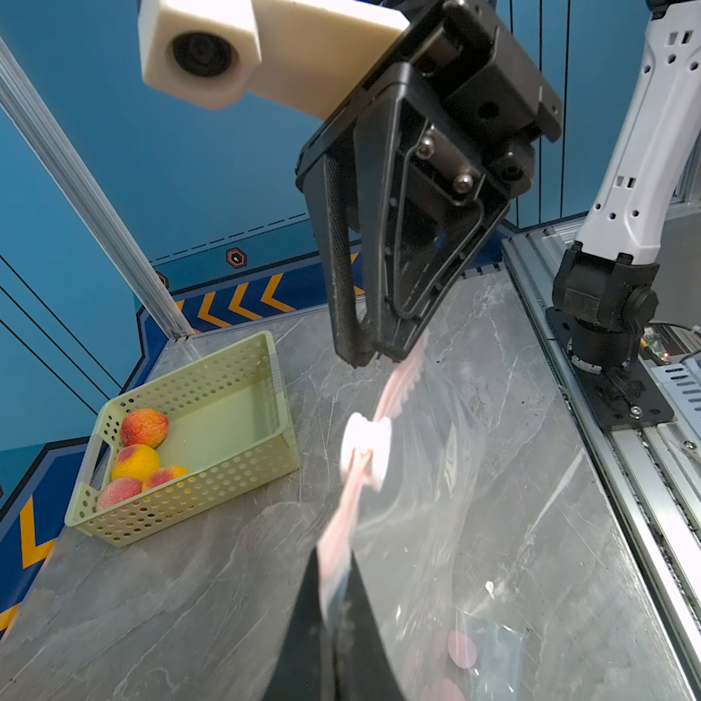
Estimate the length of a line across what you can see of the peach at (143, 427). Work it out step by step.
Physical size ≈ 6.7 cm
Edge pixels: (122, 425), (167, 430)
Size in the image = sqrt((167 - 122)^2 + (430 - 425)^2) = 45 px
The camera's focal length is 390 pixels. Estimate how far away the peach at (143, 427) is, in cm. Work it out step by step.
Distance from the camera = focal length * physical size / size in the image = 390 * 6.7 / 45 = 58.1 cm
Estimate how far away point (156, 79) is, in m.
0.131
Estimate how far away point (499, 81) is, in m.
0.134
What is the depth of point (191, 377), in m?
0.639
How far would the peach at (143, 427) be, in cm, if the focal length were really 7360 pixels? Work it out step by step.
Distance from the camera = focal length * physical size / size in the image = 7360 * 6.7 / 45 = 1095.8 cm
